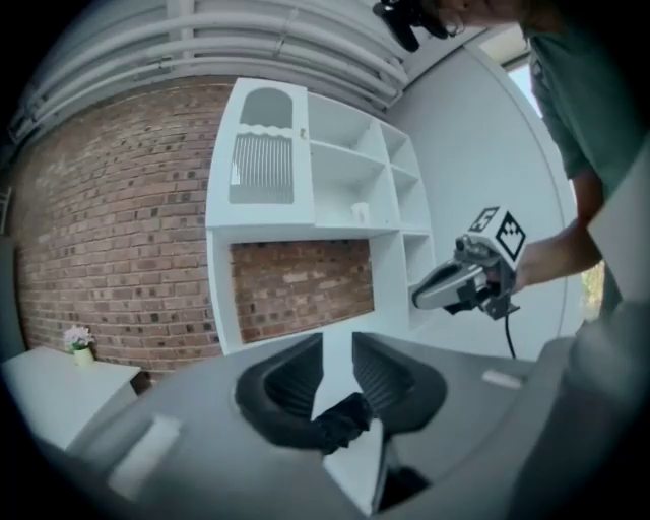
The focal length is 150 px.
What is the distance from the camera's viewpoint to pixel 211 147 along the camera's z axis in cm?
56.8

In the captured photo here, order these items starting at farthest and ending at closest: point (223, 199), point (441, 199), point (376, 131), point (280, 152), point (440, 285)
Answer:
point (441, 199)
point (376, 131)
point (280, 152)
point (223, 199)
point (440, 285)

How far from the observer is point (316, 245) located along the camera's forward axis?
805 mm

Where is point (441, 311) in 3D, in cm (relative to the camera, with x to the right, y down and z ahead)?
(88.8, 41.7, 101.9)

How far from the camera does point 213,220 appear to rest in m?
0.334

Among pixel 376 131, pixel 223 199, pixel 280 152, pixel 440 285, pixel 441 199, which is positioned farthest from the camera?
pixel 441 199

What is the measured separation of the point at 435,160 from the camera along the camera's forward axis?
92.5cm

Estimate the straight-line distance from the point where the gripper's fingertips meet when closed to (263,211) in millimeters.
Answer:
387

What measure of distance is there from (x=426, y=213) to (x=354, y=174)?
1.511 feet

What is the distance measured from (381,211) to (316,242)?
36.8 centimetres

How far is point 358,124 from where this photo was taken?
68.7cm

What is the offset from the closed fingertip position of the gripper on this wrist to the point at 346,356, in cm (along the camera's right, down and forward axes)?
(6.6, 35.6, 46.1)

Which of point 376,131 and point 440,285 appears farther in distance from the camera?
point 376,131

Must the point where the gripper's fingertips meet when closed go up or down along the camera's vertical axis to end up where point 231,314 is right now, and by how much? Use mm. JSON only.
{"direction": "down", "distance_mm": 141}

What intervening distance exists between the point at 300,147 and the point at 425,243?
0.794m

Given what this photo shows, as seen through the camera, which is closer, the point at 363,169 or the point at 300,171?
the point at 300,171

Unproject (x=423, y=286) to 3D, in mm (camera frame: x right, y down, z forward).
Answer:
(148, 44, 218)

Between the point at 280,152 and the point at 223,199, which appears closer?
the point at 223,199

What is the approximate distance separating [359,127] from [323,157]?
15.82 inches

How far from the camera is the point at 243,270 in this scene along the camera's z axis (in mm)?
642

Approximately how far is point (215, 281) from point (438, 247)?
132.9 centimetres

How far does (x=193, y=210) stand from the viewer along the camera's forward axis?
0.544 metres

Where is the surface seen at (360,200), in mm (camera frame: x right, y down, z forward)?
(180, -341, 850)

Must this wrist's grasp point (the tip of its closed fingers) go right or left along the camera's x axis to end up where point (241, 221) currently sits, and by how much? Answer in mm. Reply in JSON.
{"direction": "left", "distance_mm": 240}

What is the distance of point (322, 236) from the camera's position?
66.3 cm

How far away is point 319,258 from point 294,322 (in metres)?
0.357

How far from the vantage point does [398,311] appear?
0.685m
